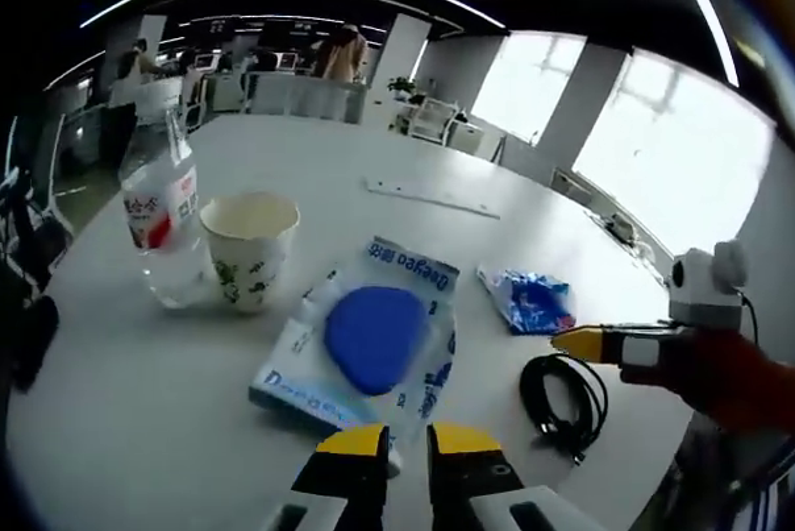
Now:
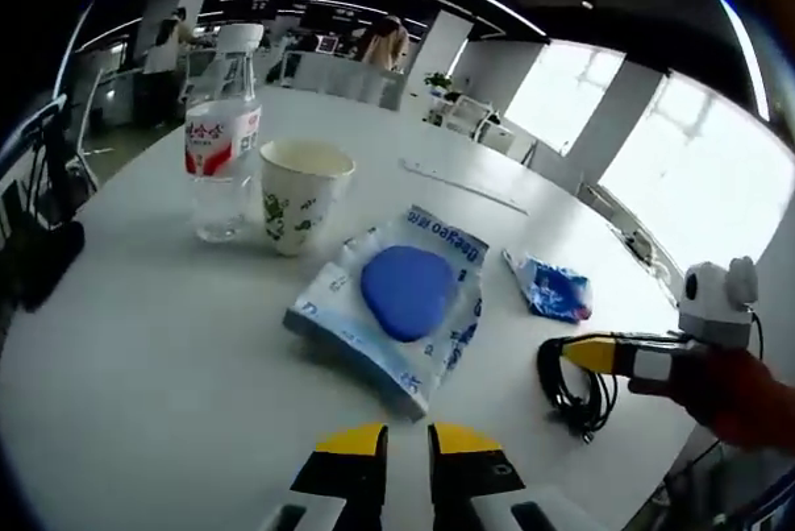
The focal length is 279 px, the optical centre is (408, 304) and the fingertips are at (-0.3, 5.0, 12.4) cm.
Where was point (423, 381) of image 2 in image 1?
[397, 436]
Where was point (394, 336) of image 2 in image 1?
[363, 390]
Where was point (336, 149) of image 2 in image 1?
[281, 201]
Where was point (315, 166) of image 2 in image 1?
[257, 228]
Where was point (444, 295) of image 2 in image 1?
[414, 335]
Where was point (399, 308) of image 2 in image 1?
[367, 360]
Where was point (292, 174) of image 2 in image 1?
[235, 241]
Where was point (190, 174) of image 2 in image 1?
[137, 248]
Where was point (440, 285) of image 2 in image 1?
[409, 324]
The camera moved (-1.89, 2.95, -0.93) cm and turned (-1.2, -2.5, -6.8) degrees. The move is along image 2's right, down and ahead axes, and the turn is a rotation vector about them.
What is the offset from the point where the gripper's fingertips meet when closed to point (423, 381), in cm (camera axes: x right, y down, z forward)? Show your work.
Match in image 1: (397, 436)
Lens distortion: too large to triangulate
Depth by eye: about 17.2 cm
Right of the camera: about 0.9 cm
Down from the camera: about 4.9 cm
From the fingertips = (right, down, depth) - fingertips = (0.9, 4.9, 17.2) - (-0.3, 5.0, 12.4) = (1.2, -0.1, 4.8) cm
Between the fingers? no
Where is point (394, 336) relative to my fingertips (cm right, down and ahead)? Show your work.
Match in image 1: (363, 390)
Lens distortion: too large to triangulate
Depth by eye: about 19.2 cm
Right of the camera = (x - centre x) * depth / focal length = (394 - 408) * 19.2 / 279 = -1.0 cm
Down from the camera = (y - centre y) * depth / focal length = (336 - 304) * 19.2 / 279 = 2.2 cm
From the fingertips = (right, down, depth) - fingertips = (-1.0, 2.2, 19.2) - (-0.3, 5.0, 12.4) = (-0.7, -2.8, 6.8) cm
Between the fingers? no
